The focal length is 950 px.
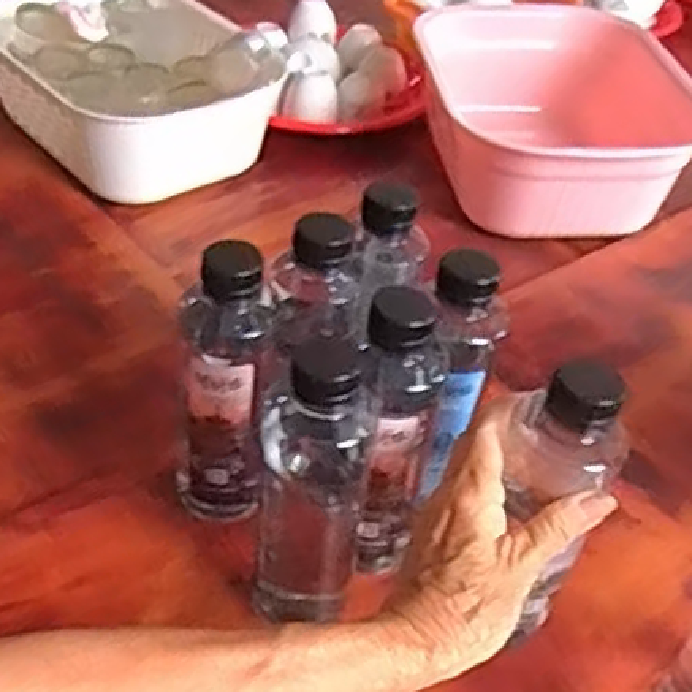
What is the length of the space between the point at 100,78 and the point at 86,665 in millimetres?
644

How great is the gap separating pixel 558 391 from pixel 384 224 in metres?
0.156

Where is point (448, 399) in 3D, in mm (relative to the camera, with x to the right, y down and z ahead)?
(54, 29, 513)

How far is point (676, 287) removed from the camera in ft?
2.676

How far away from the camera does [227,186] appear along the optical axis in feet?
2.900

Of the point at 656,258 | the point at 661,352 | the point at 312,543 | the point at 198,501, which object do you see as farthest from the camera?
the point at 656,258

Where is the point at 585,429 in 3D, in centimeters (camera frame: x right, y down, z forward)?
(10.7, 3.8, 44.2)

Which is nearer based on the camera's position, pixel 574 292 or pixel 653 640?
pixel 653 640

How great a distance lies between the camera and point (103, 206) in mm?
842

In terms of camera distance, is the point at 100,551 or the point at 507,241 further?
the point at 507,241

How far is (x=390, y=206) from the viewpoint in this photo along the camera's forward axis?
53.3 centimetres

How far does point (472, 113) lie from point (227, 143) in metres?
0.281

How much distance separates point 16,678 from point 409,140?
767 millimetres

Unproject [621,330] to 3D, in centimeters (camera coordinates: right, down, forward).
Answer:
(21.2, -1.2, 76.1)

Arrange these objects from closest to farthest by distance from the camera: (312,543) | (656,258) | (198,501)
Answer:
1. (312,543)
2. (198,501)
3. (656,258)

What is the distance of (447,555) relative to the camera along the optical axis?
0.419 m

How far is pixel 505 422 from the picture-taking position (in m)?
0.462

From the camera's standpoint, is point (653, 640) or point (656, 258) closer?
point (653, 640)

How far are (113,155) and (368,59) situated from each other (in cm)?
35.8

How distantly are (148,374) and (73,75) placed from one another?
0.331 m

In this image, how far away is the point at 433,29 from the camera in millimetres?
983

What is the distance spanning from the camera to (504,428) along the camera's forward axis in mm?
460

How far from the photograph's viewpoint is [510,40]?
3.289 ft
